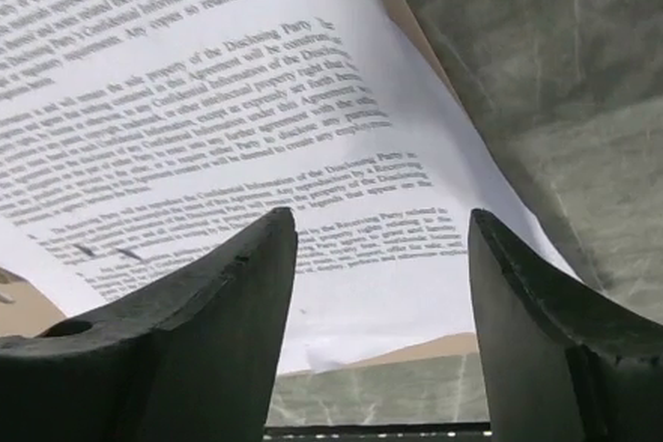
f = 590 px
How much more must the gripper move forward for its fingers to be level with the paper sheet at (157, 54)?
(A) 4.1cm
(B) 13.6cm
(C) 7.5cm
A
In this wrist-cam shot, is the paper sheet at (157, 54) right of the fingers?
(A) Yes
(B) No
B
